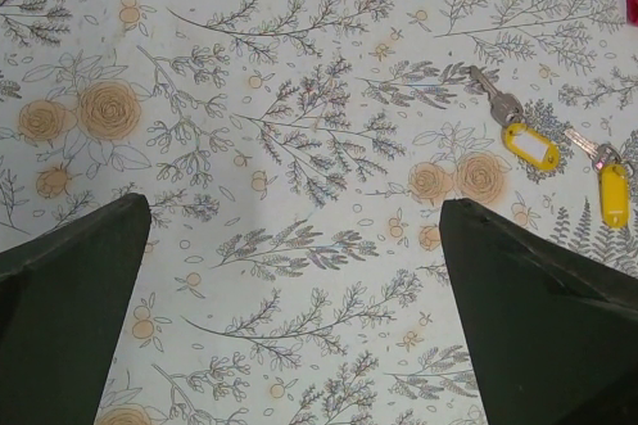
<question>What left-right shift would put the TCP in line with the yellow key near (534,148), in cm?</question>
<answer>17.5 centimeters to the right</answer>
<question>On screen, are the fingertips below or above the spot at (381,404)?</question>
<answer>above</answer>
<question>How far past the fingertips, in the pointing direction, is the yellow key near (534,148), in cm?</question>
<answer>15.4 centimeters</answer>
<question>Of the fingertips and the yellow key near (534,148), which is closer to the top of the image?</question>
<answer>the yellow key near (534,148)</answer>
